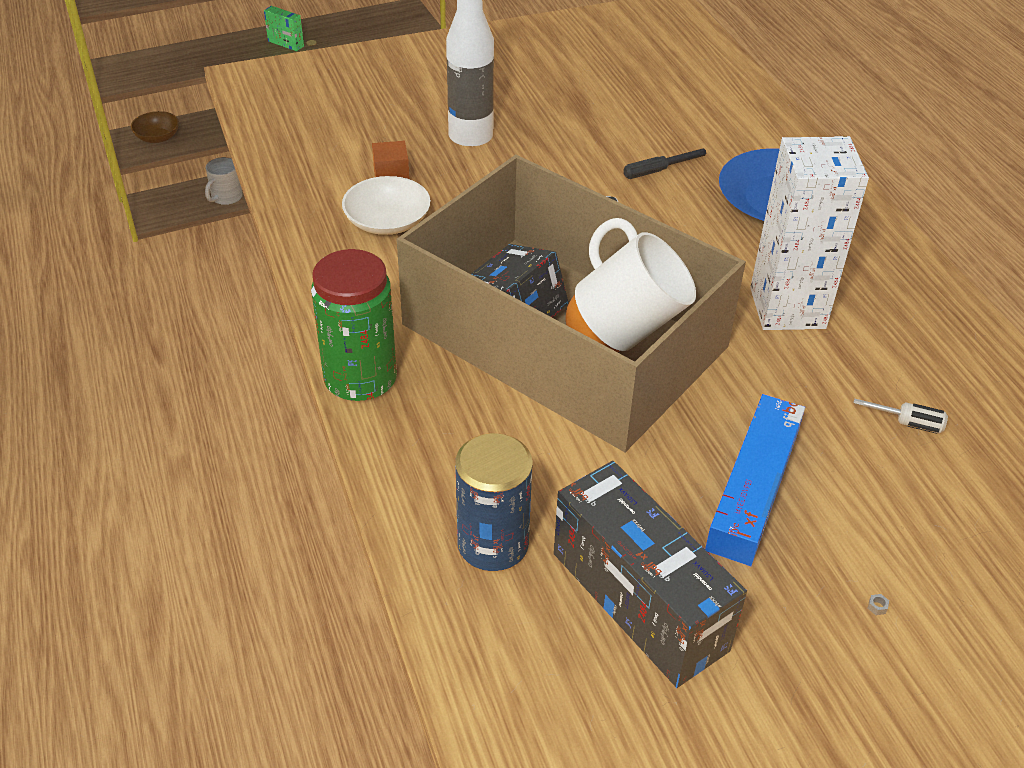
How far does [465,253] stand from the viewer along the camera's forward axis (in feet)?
4.349

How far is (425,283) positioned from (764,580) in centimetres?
45.8

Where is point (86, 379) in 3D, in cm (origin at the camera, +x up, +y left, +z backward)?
(0.9, 87.7, -240.8)

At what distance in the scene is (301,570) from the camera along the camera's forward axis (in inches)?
81.93

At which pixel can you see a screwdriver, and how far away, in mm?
(658, 164), 1498 mm

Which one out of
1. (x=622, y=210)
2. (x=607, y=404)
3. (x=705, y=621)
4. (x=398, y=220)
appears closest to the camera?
(x=705, y=621)

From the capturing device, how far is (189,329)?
99.22 inches

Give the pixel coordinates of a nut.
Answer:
(880, 600)

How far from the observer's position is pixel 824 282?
125.4 cm

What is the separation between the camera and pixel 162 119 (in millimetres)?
2706

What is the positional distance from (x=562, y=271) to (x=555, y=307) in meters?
0.101

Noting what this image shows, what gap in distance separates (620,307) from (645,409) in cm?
10.9

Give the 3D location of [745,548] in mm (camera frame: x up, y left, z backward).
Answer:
(-149, -212, -1059)

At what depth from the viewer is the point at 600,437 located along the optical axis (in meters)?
1.181

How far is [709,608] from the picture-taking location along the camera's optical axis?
36.63 inches

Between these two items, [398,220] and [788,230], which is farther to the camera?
[398,220]

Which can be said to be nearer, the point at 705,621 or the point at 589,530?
the point at 705,621

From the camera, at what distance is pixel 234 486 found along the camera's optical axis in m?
2.214

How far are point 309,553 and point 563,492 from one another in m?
1.189
